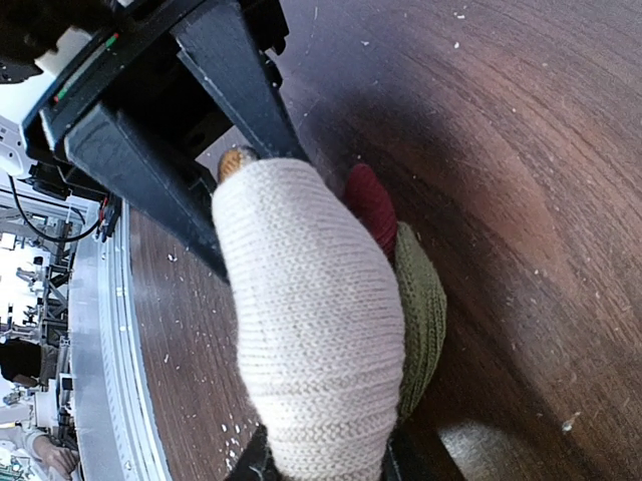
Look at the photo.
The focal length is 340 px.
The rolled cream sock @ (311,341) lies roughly 0.046 metres from the fingertips.
